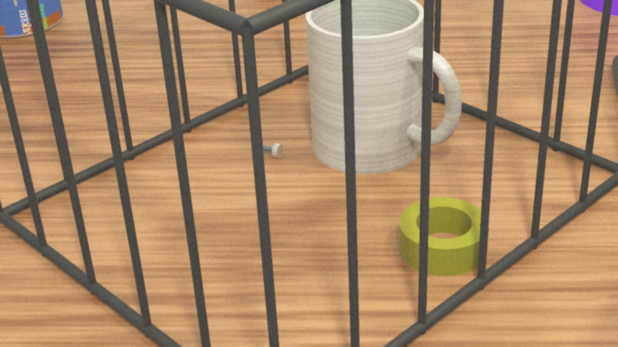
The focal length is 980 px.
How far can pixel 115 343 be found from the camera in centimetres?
51.5

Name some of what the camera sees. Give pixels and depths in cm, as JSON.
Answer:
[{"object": "bolt", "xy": [274, 149], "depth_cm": 66.0}, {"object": "mug", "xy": [374, 85], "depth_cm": 60.8}]

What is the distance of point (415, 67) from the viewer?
2.030ft

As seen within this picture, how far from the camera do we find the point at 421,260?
1.590 feet

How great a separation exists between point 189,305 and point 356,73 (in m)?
0.177

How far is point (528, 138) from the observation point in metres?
0.667

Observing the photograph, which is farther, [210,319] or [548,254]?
[548,254]

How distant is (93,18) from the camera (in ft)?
1.379

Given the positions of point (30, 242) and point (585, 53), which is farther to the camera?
point (585, 53)

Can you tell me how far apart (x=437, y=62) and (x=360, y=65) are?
47 millimetres

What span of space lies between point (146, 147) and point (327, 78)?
0.470 ft

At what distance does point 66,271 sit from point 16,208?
8.0cm

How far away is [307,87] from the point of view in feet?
2.461

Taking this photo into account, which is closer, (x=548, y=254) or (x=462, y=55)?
(x=548, y=254)

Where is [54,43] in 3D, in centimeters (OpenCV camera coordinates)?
(-21.8, -11.2, 84.1)

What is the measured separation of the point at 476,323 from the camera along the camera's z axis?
516 millimetres

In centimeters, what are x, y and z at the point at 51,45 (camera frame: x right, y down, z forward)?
(-22.0, -10.9, 83.7)

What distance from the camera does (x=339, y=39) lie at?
1.955ft
